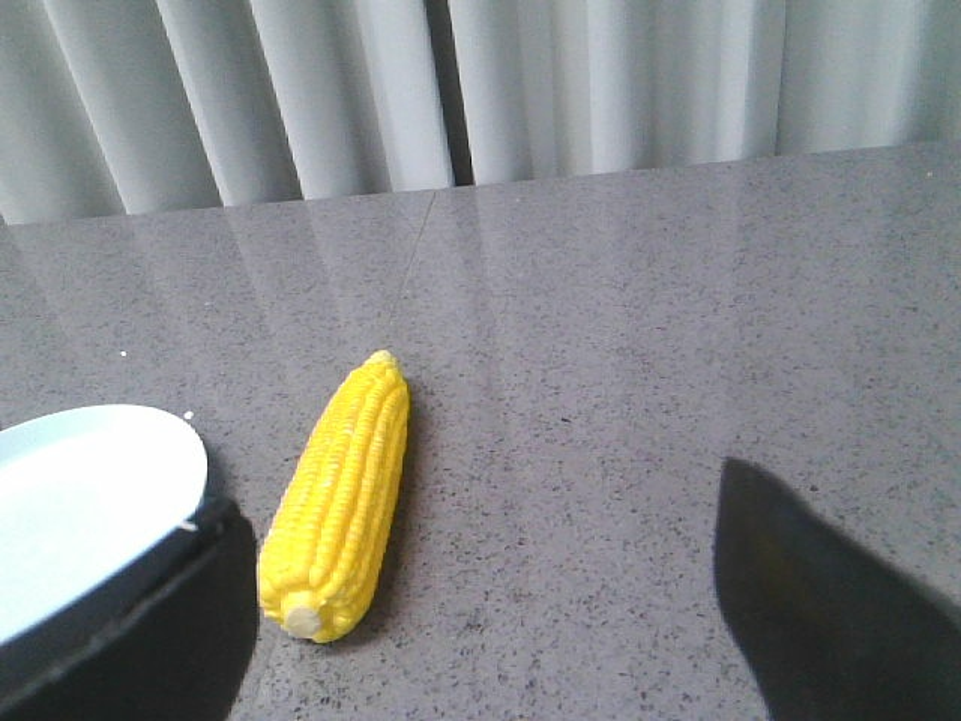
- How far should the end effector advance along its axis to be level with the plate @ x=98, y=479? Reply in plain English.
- To be level with the plate, the gripper must still advance 259 millimeters.
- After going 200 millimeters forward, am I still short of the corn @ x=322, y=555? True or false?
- false
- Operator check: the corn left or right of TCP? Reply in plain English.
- To bring the tool in line with the corn, nudge it left.
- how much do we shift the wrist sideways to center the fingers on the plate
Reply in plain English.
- Seen from the wrist camera, the plate is offset from the fingertips by 213 millimeters to the left.
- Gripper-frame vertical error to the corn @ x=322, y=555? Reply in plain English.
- In the tool frame, the vertical correction needed to align with the corn @ x=322, y=555 is 108 millimeters down.
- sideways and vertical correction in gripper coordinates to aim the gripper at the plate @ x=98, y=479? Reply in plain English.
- The in-plane displacement from the gripper axis to the plate @ x=98, y=479 amounts to 213 millimeters to the left and 144 millimeters down.
